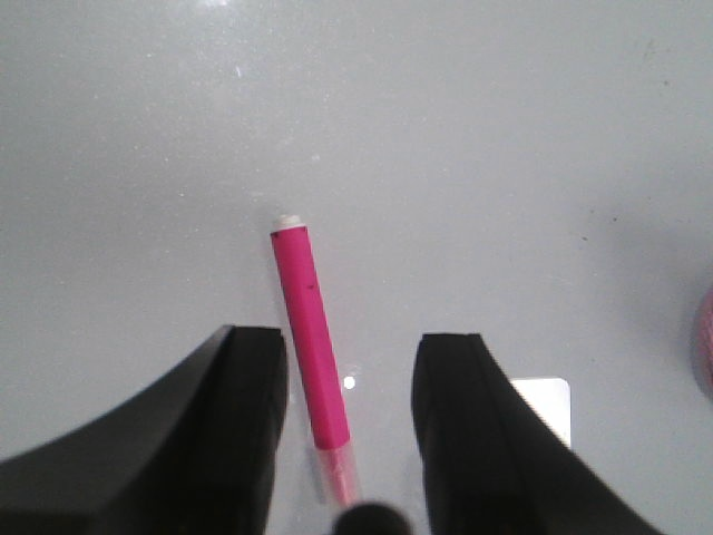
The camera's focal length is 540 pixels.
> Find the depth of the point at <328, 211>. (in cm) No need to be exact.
Approx. 24cm.
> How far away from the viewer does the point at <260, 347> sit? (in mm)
Approx. 106mm.
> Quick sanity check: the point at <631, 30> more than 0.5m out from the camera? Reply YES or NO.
NO.
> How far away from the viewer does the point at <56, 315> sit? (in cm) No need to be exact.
Approx. 23cm.
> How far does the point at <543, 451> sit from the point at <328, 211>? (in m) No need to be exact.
Approx. 0.18m.
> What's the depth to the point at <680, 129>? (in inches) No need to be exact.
Approx. 10in.
